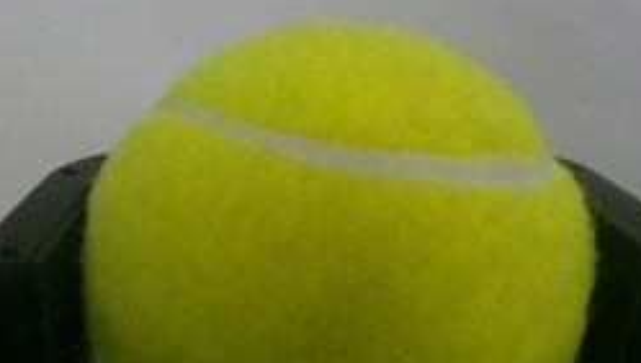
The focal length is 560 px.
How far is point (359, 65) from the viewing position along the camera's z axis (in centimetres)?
6.9

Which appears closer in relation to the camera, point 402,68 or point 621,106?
point 402,68

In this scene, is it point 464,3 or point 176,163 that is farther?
point 464,3

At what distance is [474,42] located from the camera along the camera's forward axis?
0.595ft

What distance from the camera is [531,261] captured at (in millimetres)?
66

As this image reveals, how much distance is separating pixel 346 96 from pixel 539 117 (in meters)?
0.126

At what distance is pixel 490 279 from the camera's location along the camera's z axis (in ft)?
0.204

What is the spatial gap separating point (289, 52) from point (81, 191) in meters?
0.042

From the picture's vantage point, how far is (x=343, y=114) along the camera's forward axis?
64 mm

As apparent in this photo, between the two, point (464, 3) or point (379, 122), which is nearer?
point (379, 122)

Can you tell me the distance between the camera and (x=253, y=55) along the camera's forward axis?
7.2 cm

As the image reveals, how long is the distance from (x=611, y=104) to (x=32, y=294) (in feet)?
0.549

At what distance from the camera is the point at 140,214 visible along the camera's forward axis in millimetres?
65

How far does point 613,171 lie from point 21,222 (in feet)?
0.519

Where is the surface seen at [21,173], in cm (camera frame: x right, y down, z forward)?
(-9.7, -0.3, 17.5)

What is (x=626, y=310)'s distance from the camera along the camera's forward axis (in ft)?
0.261

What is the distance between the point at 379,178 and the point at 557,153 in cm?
12.7

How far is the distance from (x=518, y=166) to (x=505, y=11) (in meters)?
0.131

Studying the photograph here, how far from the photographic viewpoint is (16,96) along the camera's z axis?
0.182 metres

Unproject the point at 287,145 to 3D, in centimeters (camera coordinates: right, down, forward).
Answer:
(-0.4, -0.4, 6.3)

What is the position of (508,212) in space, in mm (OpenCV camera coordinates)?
(21, 4, 65)
